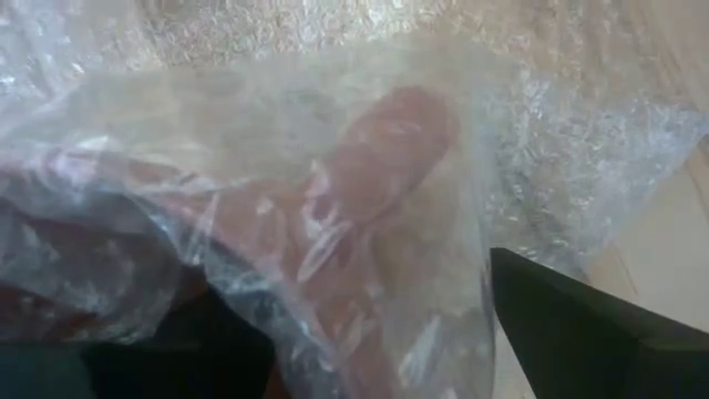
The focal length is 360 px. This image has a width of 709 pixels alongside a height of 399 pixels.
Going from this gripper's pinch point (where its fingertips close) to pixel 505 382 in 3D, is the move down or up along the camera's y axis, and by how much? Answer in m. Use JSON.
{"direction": "down", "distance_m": 0.046}

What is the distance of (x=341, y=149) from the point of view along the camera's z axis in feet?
0.360

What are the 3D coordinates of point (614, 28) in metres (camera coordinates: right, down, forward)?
(0.095, -0.063, 0.130)

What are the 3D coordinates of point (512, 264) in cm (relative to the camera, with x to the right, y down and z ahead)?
(4.1, 1.6, 9.3)

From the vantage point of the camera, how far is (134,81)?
0.373ft

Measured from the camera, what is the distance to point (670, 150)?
12.8cm

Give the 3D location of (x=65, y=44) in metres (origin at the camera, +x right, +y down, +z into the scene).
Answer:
(-0.094, -0.051, 0.116)

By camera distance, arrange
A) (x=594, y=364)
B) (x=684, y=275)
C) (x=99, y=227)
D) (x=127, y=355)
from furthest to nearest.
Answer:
1. (x=684, y=275)
2. (x=99, y=227)
3. (x=594, y=364)
4. (x=127, y=355)

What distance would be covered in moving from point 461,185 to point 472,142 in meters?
0.015

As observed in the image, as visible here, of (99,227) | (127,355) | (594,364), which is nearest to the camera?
(127,355)

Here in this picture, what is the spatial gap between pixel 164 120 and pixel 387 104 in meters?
0.070

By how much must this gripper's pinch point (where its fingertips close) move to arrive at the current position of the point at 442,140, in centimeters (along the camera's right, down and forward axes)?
(1.8, -3.9, 0.9)

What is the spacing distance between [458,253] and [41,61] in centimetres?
14.9

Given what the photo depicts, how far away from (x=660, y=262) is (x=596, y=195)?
0.034 m

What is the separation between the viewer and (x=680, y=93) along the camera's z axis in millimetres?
128

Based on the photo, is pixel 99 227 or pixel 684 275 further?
pixel 684 275

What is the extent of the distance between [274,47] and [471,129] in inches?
2.77

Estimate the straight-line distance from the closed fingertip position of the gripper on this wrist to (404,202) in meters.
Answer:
0.019

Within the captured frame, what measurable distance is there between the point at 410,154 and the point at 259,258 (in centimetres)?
5.6

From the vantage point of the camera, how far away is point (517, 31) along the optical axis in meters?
0.127

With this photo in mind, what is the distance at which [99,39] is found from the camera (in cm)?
11.5

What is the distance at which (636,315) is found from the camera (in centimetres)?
6.5

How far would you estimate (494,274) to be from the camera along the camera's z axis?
0.102m

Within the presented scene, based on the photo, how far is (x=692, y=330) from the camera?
6.0cm

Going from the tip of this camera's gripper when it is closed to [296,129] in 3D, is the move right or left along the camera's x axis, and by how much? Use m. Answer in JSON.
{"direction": "left", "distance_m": 0.029}
